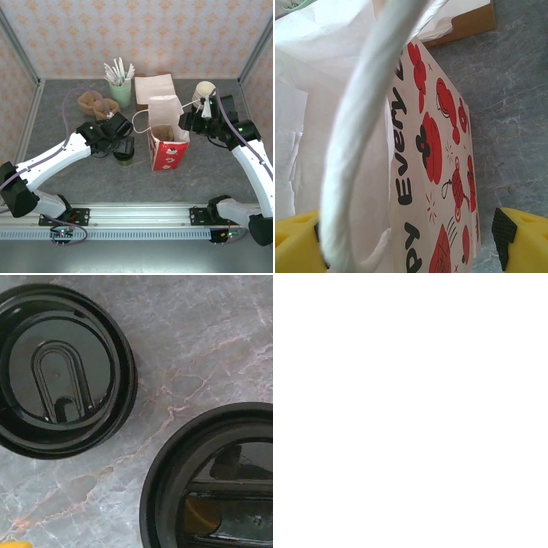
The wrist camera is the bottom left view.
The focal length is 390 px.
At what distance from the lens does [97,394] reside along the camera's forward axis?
221 millimetres

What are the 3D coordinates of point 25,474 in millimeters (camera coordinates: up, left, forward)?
(-42, 72, 276)

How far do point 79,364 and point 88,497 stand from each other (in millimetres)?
94

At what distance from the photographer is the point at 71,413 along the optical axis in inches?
8.92

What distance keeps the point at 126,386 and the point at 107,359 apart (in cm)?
2.0

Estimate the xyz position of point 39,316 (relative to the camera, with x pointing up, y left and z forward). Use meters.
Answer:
(0.050, 0.050, 0.219)

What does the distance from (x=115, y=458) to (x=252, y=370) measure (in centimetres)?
10.9

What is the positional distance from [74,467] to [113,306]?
0.11 meters

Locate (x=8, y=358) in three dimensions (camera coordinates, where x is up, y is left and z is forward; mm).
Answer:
(29, 69, 230)

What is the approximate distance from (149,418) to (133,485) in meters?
0.05

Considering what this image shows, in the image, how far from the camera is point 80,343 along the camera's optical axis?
0.22 meters

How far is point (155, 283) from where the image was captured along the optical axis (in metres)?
0.27

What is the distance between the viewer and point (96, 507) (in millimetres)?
268

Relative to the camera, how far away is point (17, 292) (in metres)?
0.21

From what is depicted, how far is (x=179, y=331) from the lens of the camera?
26.6 cm

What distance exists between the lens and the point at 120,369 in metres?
0.21

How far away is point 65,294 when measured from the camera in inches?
8.17

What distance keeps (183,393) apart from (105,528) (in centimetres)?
10.3
